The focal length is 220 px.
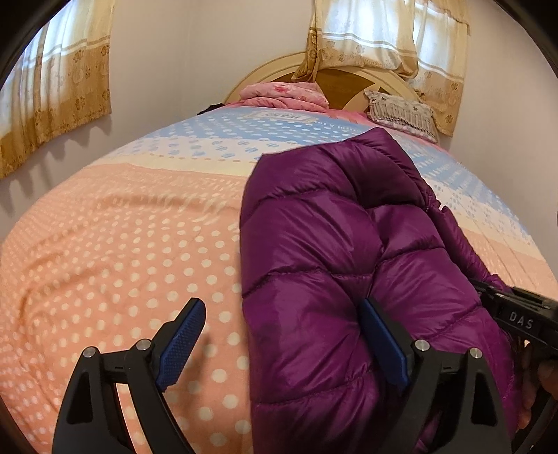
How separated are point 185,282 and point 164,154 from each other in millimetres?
380

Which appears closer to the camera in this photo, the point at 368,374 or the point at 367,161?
the point at 368,374

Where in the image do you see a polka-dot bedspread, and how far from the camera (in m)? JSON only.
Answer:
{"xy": [115, 251], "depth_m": 0.183}

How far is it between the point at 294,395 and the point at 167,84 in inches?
86.18

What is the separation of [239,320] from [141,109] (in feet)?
6.14

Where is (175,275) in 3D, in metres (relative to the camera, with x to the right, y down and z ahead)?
(-0.092, 0.032, 0.173)

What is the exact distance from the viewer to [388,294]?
109 millimetres

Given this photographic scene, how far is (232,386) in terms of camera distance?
0.11m

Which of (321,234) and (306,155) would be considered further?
(306,155)

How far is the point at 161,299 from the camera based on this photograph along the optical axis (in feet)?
0.50

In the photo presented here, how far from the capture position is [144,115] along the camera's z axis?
128.3cm

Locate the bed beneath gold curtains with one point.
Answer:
(52, 91)

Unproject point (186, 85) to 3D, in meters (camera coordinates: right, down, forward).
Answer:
(-0.929, -1.526, 1.571)

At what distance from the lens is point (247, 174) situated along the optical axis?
336 mm

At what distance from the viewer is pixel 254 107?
3.470 ft

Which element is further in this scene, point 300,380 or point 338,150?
point 338,150

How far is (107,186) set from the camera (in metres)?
0.29

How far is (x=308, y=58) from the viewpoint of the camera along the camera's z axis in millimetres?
1204

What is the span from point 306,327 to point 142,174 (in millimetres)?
399
